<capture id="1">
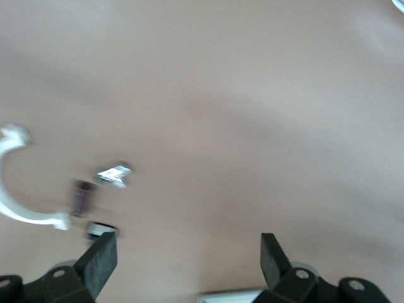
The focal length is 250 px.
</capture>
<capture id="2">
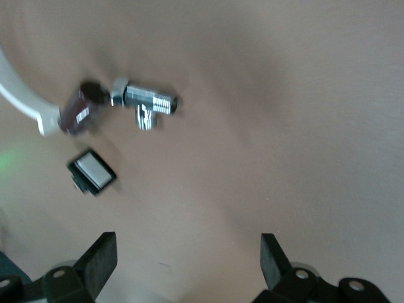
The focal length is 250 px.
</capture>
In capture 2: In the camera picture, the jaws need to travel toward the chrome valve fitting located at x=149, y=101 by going up.
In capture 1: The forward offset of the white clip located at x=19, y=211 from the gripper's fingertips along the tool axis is 0.270 m.
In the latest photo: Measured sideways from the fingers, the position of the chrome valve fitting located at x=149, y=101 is 0.037 m left.
